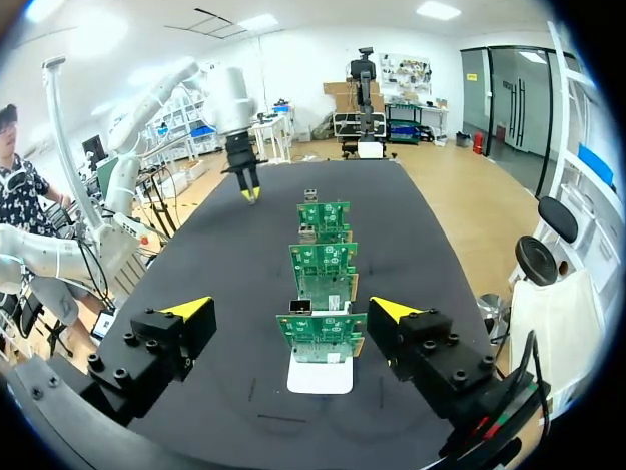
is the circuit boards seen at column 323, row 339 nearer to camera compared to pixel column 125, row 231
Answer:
yes
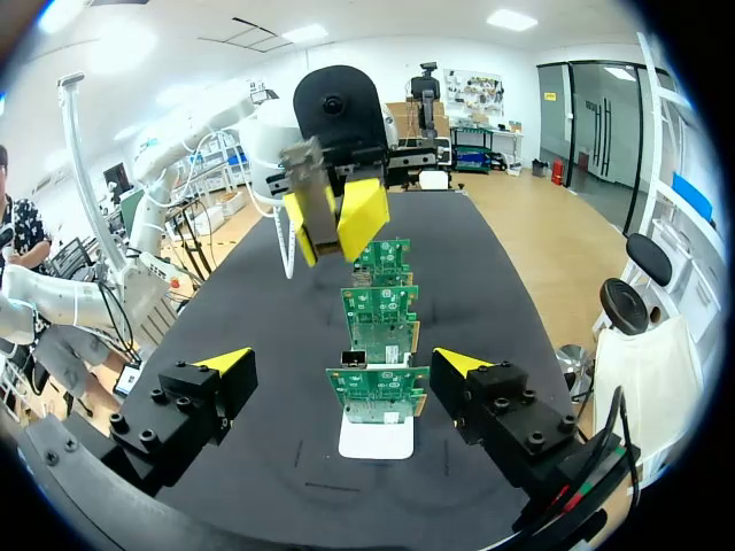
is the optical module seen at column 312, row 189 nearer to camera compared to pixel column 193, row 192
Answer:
yes
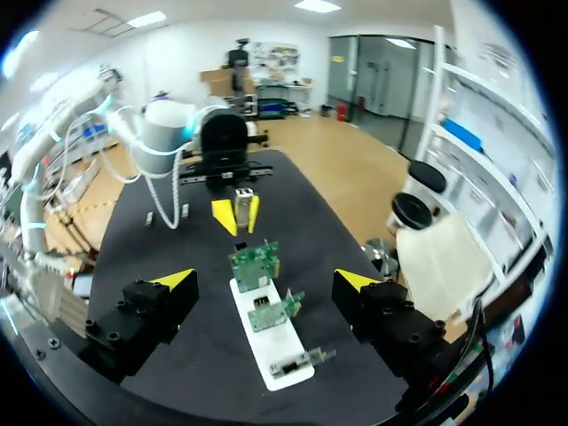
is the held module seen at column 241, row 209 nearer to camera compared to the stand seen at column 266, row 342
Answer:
yes
